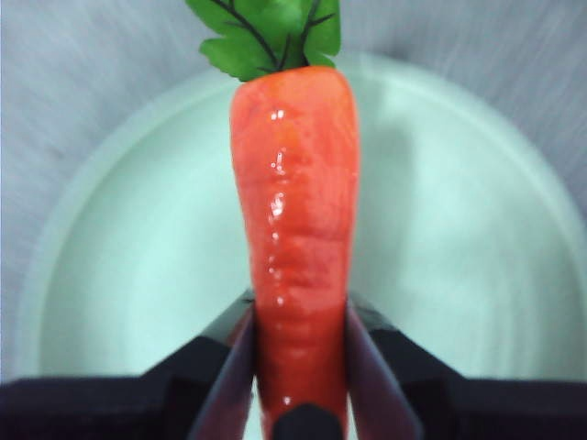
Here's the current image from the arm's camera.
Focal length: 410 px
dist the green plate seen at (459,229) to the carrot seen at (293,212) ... 9.0 cm
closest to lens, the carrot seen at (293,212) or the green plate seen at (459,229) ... the carrot
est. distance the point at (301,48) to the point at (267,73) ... 1.3 cm
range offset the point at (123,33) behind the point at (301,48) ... 11.6 cm
